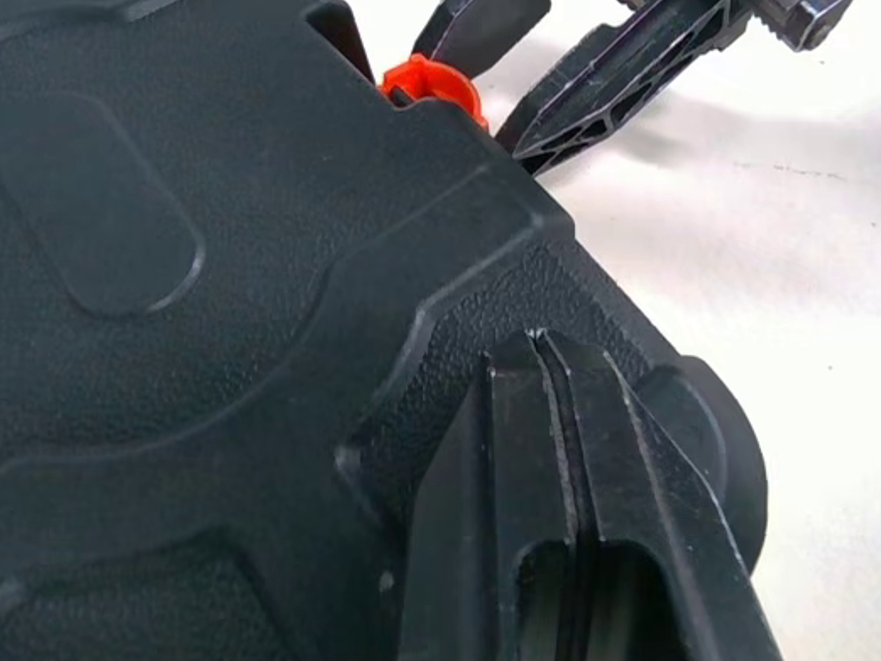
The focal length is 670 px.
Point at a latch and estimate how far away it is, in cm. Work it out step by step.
Pixel: (430, 81)
Endpoints: (386, 73), (479, 100)
Apparent span = √((479 - 386)² + (100 - 73)²) = 97 px
Physical span ≈ 2.4 cm
Depth = focal length · physical span / apparent span = 670 · 2.4 / 97 = 16.6 cm
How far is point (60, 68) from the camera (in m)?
0.121
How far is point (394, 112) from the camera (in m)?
0.124
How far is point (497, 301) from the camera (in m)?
0.112
